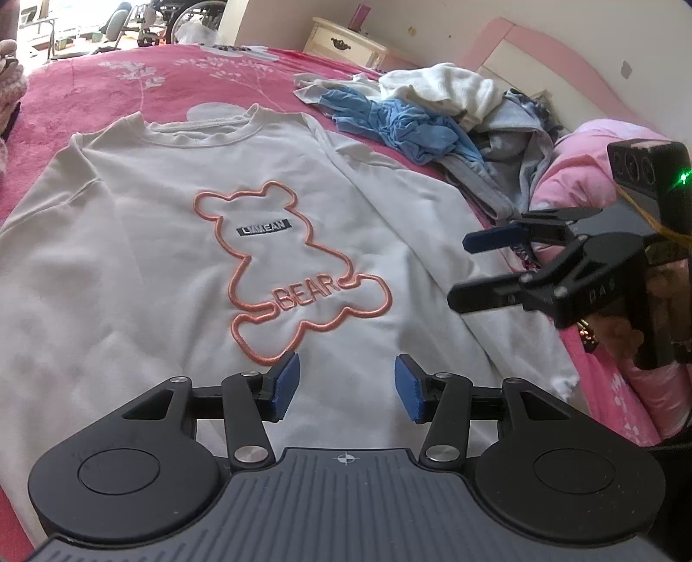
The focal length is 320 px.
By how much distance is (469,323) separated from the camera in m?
0.281

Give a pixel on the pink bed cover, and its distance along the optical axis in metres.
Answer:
(108, 87), 0.322 metres

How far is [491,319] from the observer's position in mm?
296

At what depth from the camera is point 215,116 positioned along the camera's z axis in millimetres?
366

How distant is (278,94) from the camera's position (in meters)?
0.489

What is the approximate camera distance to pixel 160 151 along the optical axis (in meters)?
0.277

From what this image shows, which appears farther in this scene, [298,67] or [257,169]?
[298,67]

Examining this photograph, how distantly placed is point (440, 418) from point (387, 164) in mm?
407

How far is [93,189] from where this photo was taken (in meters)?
0.211

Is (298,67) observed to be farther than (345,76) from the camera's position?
No

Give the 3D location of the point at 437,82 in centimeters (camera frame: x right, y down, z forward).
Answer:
(17.9, -40.2, 54.1)

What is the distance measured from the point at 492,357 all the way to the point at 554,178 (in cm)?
34.3

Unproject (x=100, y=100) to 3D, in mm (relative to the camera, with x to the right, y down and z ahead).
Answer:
(-350, -260, 300)

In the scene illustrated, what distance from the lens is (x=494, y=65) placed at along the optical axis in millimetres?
1097

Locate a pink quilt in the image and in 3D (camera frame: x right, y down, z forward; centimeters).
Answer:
(580, 172), at (35.4, -16.8, 37.7)

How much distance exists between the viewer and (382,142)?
1.675 ft

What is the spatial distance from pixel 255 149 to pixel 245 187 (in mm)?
78

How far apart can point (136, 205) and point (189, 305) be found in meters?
0.111

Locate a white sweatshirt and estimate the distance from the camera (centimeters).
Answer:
[172,259], 20.9 centimeters

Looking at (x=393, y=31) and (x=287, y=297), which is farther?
(x=393, y=31)
